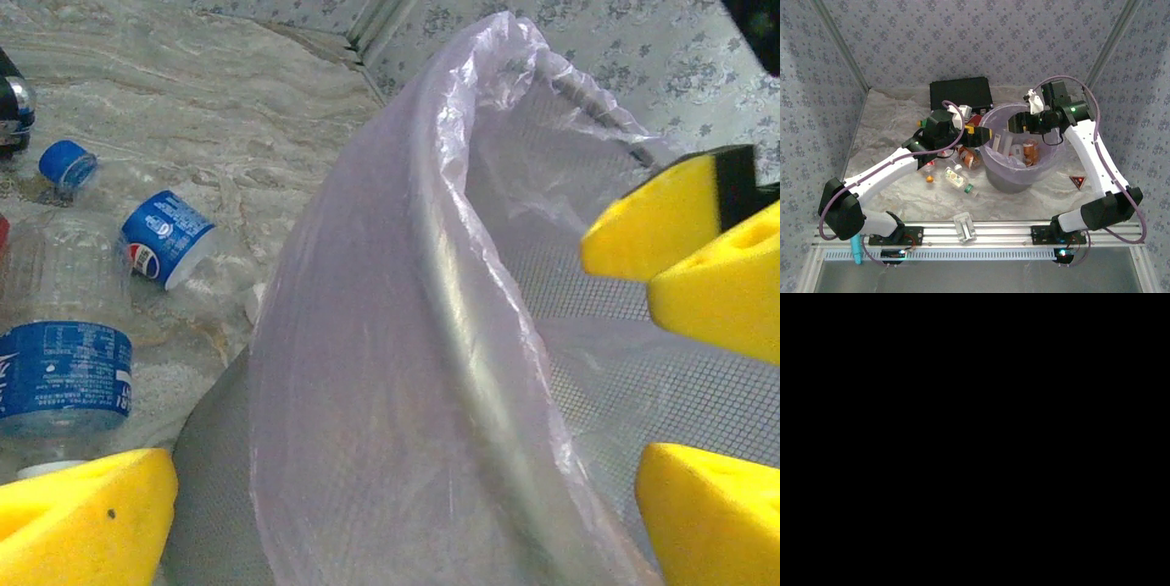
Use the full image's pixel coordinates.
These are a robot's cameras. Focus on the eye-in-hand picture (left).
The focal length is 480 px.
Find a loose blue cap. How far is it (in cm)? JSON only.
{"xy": [65, 162], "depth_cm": 31.1}
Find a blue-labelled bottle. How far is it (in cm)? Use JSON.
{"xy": [68, 368], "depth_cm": 23.1}
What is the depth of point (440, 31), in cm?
68.5
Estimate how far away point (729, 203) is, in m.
0.192
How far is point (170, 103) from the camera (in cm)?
43.7
